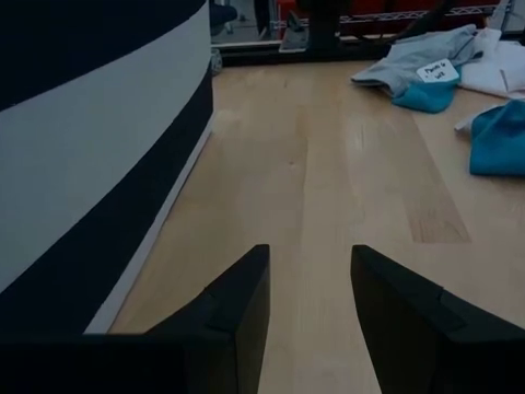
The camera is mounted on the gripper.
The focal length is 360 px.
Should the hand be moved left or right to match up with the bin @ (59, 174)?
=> Going by the photo, left.
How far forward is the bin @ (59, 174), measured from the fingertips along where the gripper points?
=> 2.4 inches or so.
